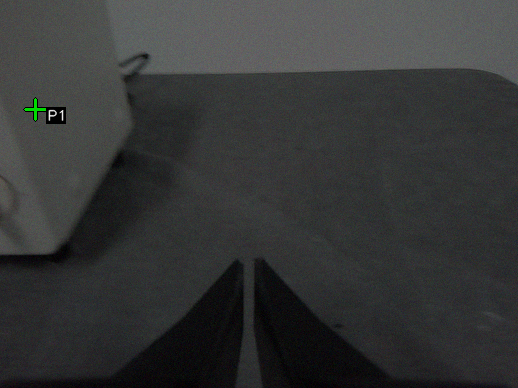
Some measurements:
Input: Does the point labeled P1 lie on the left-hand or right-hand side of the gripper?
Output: Left, as far as I can tell.
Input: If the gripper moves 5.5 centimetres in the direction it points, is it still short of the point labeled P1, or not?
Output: yes
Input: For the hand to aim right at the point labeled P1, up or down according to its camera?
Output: The gripper should go up.
